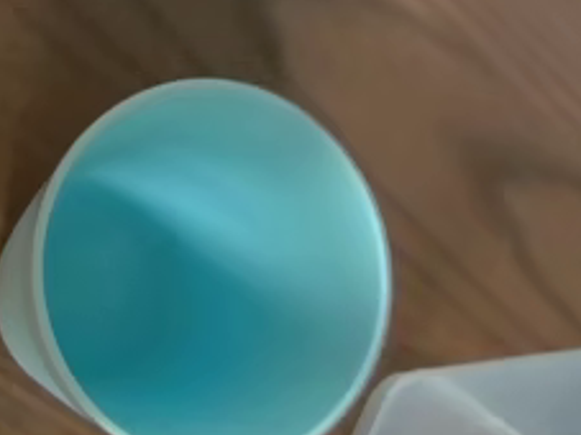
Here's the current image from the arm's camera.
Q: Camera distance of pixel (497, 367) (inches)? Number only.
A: 11.8
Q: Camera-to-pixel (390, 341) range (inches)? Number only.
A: 11.2
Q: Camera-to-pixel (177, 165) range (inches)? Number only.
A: 8.2
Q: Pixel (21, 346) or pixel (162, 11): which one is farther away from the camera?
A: pixel (162, 11)
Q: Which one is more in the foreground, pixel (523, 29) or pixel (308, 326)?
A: pixel (308, 326)
